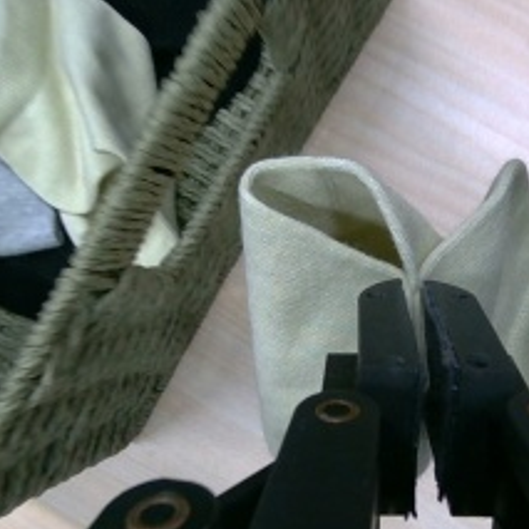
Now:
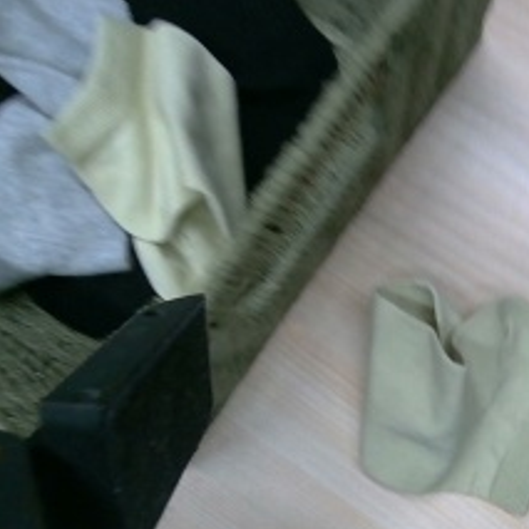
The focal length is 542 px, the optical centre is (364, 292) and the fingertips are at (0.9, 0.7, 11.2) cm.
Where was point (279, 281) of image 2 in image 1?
[193, 235]
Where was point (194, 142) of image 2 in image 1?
[104, 104]
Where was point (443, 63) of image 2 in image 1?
[354, 2]
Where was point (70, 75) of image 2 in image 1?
out of view
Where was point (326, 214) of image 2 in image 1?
[237, 163]
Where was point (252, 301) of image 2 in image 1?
[163, 256]
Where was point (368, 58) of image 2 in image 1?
out of view
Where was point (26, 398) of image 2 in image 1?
out of view
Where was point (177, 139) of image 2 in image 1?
[83, 101]
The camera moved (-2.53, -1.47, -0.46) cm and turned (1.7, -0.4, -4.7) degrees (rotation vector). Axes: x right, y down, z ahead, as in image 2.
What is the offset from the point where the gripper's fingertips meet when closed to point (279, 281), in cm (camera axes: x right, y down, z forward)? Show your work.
Same point in image 1: (193, 235)
Lens distortion: small
Without the rotation = (193, 235) rotated by (-1.7, 0.4, 4.7) degrees = (202, 238)
Shift in x = 202 − 279 = -77 px
Pixels from centre = 202 − 364 = -162 px
Depth = (focal length × move right − pixels from centre × move ahead) / shift = (542 × (-2.53) − (-162) × (-0.46)) / (-77) = (-1371.26 − 74.52) / (-77) = -1445.78 / (-77) = 18.8 cm
Right of the camera = (x − centre x) × depth / focal length = (279 − 364) × 18.8 / 542 = -2.9 cm
Down from the camera = (y − centre y) × depth / focal length = (281 − 292) × 18.8 / 542 = -0.4 cm
Offset = (right, down, depth) − fingertips = (-2.9, -0.4, 18.8) − (0.9, 0.7, 11.2) = (-3.8, -1.1, 7.6) cm
If I closed now, would that point be between the fingertips? no
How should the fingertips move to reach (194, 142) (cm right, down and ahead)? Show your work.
Same point in image 1: (104, 104)
Lens distortion: small
Without the rotation = (104, 104) rotated by (-1.7, 0.4, 4.7) degrees = (127, 102)
Shift in x = 127 − 194 = -67 px
Pixels from centre = 127 − 364 = -237 px
Depth = (focal length × move right − pixels from centre × move ahead) / shift = (542 × (-2.53) − (-237) × (-0.46)) / (-67) = (-1371.26 − 109.02) / (-67) = -1480.28 / (-67) = 22.1 cm
Right of the camera = (x − centre x) × depth / focal length = (194 − 364) × 22.1 / 542 = -6.9 cm
Down from the camera = (y − centre y) × depth / focal length = (142 − 292) × 22.1 / 542 = -6.1 cm
Offset = (right, down, depth) − fingertips = (-6.9, -6.1, 22.1) − (0.9, 0.7, 11.2) = (-7.8, -6.8, 10.9) cm
If I closed now, would that point be between the fingertips? no
